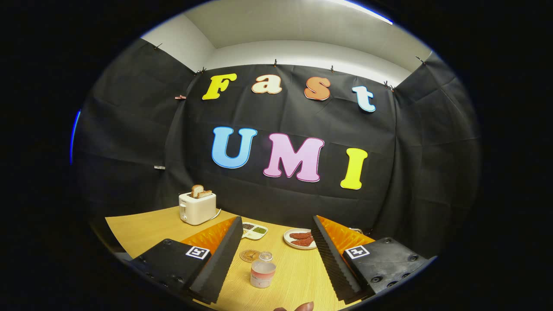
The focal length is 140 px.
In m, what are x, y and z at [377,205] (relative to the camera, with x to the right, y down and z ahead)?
(0.665, 0.352, 0.757)

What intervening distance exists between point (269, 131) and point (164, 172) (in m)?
0.959

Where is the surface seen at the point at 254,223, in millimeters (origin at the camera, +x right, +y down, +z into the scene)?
(-145, 398, 700)

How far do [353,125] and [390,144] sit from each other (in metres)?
0.343

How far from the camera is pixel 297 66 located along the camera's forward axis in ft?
3.108

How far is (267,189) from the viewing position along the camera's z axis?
2.743ft

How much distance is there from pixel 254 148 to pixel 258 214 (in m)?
0.480

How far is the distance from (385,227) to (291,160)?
852mm

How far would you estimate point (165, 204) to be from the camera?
0.851 meters

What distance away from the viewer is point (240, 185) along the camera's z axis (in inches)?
33.68

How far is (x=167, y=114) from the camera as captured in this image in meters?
0.873

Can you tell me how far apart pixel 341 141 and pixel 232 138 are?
2.336ft

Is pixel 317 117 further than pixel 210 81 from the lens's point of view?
No

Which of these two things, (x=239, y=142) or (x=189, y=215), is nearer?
(x=189, y=215)

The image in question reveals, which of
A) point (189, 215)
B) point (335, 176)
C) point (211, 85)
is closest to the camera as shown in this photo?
point (189, 215)

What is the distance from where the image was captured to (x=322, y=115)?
2.840 ft

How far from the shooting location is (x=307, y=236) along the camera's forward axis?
60.5cm

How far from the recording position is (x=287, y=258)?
1.317 ft

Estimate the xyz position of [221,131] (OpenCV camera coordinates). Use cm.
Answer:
(-41.5, -24.0, 91.2)

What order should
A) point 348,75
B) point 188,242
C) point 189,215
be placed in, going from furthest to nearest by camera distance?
1. point 348,75
2. point 189,215
3. point 188,242

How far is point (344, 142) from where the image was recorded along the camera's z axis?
829 mm

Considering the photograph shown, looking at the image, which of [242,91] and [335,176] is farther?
[242,91]

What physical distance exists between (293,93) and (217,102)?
591 mm
